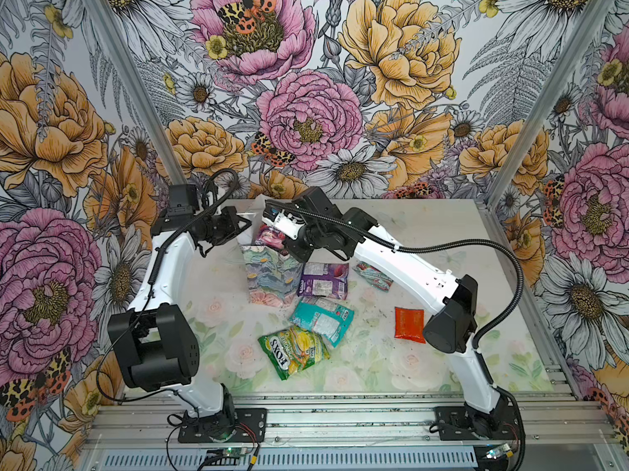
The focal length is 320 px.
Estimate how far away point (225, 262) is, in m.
1.054
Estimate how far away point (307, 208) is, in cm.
62.3
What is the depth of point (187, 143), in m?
1.075
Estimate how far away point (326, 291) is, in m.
0.961
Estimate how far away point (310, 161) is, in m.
1.131
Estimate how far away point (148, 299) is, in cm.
46.7
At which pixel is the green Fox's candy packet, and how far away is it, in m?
(295, 349), 0.841 m
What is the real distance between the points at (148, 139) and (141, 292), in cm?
70.3
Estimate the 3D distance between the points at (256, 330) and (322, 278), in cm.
24.3
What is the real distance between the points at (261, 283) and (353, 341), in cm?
30.5
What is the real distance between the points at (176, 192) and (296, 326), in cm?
47.1
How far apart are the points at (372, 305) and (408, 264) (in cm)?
44.8
